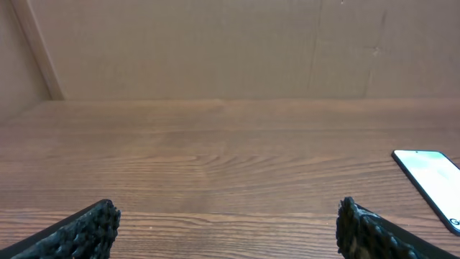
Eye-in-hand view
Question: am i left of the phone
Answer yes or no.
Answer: yes

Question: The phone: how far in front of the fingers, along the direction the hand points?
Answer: I'd say 209 mm.

